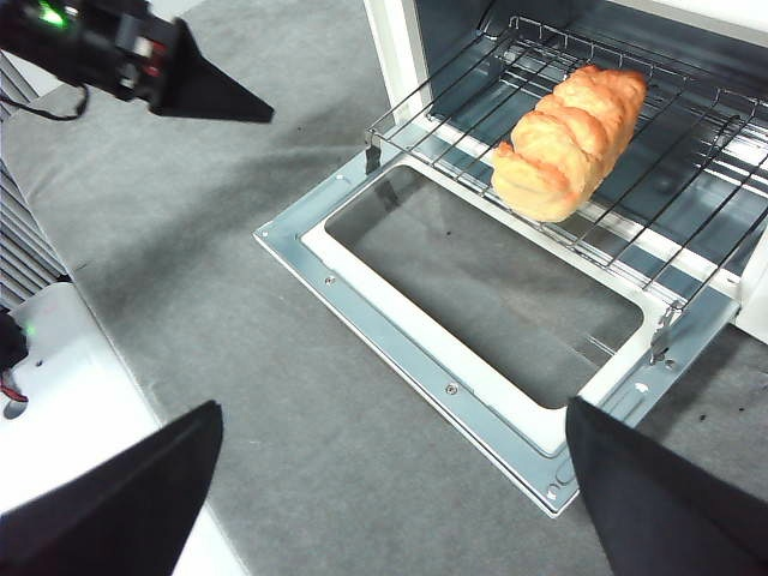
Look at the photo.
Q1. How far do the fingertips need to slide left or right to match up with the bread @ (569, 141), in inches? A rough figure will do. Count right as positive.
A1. +4

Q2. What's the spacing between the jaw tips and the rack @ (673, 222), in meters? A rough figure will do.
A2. 0.33

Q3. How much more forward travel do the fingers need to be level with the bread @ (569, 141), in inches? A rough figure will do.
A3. 8

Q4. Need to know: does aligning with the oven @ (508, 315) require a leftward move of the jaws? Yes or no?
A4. no

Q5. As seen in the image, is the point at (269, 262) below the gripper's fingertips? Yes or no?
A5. no

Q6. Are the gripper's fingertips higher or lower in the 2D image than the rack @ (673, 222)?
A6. lower

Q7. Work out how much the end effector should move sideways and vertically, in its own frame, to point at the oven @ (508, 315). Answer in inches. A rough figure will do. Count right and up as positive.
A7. [+3, -3]

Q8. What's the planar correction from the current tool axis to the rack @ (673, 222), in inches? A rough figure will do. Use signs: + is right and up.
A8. [+8, -1]

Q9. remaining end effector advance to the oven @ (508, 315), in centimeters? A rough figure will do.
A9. 25

